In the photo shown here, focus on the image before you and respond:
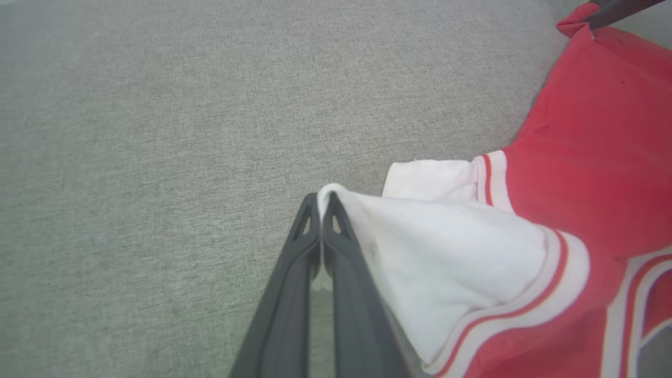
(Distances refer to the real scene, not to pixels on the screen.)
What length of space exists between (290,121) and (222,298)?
0.11 m

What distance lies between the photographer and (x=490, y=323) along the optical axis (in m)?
0.11

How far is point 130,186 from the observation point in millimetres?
140

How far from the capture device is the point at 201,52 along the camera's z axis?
0.20m

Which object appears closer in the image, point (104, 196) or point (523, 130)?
point (104, 196)

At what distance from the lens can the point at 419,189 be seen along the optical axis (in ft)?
0.46

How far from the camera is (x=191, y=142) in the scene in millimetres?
155

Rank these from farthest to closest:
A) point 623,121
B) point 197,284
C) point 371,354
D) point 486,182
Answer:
point 623,121 → point 486,182 → point 197,284 → point 371,354

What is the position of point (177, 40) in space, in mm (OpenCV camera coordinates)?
(-131, -114, 203)

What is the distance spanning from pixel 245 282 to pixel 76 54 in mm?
236

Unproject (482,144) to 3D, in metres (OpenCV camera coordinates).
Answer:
(0.094, -0.023, 0.166)

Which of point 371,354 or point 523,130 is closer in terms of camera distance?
point 371,354

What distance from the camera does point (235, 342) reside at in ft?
0.38

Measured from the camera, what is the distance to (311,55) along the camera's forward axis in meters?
0.20

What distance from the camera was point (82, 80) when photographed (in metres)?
0.18

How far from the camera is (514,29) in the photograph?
22.8cm

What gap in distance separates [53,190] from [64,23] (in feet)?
0.66

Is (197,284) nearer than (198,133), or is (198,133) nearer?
(197,284)

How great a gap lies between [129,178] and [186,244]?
55mm

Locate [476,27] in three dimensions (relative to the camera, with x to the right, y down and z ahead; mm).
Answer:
(125, -138, 226)

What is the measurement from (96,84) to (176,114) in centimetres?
7.5

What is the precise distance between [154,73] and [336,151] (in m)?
0.15

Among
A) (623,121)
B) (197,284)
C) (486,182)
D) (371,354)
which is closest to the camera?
(371,354)
